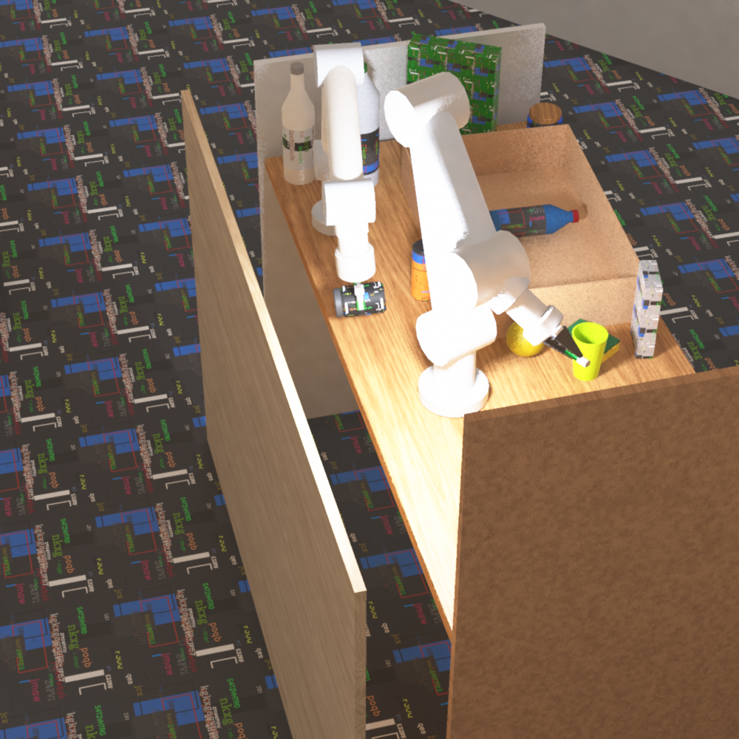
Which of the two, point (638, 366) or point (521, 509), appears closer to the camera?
point (521, 509)

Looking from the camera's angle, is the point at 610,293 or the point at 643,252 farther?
the point at 643,252

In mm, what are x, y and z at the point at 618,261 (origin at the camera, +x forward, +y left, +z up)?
(3824, -547, 236)

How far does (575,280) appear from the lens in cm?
382.8

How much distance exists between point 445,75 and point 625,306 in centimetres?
75.3

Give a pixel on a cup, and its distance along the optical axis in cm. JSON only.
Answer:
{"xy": [590, 348], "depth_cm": 350.6}

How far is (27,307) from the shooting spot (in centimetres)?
517.2

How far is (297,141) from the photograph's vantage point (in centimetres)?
403.0

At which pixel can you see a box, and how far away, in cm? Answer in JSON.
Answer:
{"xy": [646, 309], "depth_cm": 354.2}

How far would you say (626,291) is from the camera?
12.017 feet

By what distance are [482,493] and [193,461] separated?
200.6cm

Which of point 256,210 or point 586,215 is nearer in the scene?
point 586,215

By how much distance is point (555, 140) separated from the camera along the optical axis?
161.93 inches

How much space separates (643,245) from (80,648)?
2.25m

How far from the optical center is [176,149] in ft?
19.10

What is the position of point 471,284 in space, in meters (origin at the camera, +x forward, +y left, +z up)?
(3.010, -0.177, 0.146)

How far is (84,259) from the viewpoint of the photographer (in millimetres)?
5356

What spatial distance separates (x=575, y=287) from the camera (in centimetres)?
362.9

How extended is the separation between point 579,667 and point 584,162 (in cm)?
132.9
